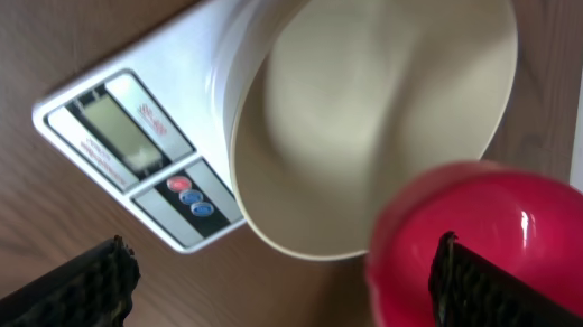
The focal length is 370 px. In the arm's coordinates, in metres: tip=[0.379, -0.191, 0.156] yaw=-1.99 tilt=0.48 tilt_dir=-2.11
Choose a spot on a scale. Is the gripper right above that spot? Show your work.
Scale: pixel (137, 121)
Where the gripper would land: (169, 83)
Gap right in the image: about -0.021 m
Gap up in the image: about -0.021 m
Image right, in the arm's axes = (cos(yaw), sin(yaw)) = (cos(-1.99), sin(-1.99)) = (-0.407, -0.913)
Image up, in the arm's axes = (-sin(yaw), cos(yaw)) = (0.913, -0.407)
Move = gap right * image right + gap up * image up = -0.021 * (-0.407, -0.913) + (-0.021) * (0.913, -0.407) = (-0.011, 0.028) m
New position = tip + move = (0.379, -0.191) + (-0.011, 0.028) = (0.368, -0.163) m
Distance to move = sqrt((-0.011)^2 + 0.028^2) = 0.030 m
Lined up (within 0.02 m)? 0.030 >= 0.02, so no
